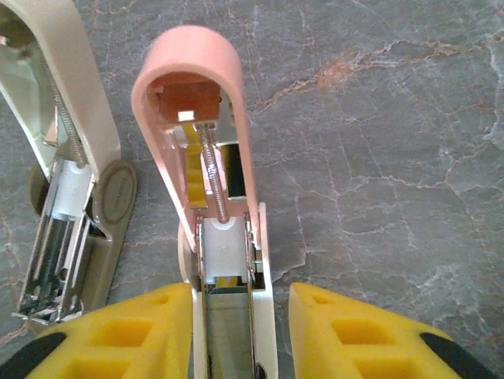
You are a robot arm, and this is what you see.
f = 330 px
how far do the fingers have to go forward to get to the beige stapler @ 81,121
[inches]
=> 0.8 in
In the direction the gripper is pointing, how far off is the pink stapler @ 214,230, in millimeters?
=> 14 mm
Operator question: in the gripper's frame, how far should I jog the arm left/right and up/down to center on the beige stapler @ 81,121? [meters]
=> 0.045 m left / 0.047 m up
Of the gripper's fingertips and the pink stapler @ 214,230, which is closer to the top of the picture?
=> the pink stapler @ 214,230
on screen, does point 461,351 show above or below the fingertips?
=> below
